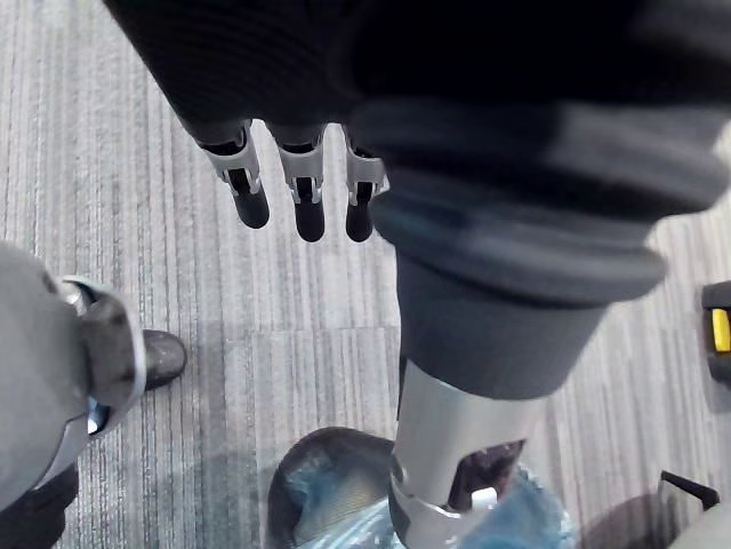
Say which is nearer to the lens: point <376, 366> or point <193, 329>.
Point <193, 329>.
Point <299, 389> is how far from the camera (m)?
About 0.465 m.
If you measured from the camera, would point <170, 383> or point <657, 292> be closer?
Point <170, 383>.
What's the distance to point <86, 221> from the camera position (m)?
About 0.382 m.
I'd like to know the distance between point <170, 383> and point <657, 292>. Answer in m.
About 1.152 m.
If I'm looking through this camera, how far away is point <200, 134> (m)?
About 0.094 m.
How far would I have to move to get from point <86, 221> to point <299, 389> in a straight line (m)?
About 0.313 m.
